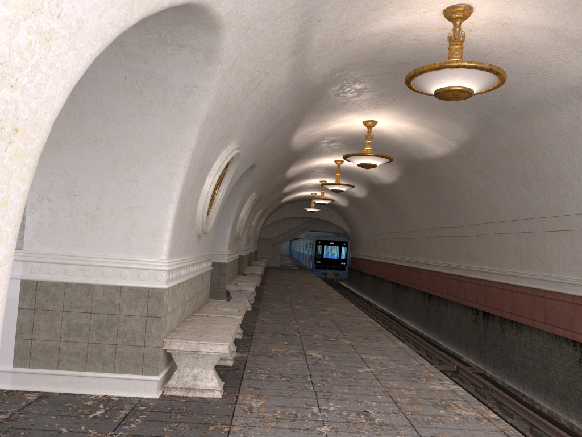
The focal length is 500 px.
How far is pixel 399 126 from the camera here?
10167 millimetres

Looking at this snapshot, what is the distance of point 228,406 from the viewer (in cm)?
441

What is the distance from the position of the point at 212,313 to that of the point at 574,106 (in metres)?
5.21

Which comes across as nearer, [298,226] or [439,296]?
[439,296]

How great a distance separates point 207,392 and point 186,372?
0.88ft

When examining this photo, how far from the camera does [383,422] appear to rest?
427cm

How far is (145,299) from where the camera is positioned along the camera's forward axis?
455cm

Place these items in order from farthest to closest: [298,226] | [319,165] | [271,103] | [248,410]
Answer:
[298,226], [319,165], [271,103], [248,410]

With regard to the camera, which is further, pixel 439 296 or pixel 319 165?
pixel 319 165

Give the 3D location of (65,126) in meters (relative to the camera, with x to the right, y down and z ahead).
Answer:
(-1.94, -0.79, 4.32)

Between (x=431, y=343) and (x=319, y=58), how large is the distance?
10111 millimetres

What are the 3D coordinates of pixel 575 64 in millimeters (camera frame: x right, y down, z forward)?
(3158, -1707, 5596)

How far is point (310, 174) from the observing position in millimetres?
17468

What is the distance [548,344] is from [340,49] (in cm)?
614

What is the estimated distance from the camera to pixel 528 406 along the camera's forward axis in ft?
27.6

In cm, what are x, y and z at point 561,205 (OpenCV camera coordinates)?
(417, -20, 779)

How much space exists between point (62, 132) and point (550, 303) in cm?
773

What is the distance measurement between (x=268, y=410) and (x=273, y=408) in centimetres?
7

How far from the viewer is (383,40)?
595cm

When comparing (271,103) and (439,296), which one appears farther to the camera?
(439,296)

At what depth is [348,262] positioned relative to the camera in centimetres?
2951

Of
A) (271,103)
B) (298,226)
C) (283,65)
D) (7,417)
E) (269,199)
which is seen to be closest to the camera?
(7,417)

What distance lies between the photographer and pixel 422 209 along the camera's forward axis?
14504mm
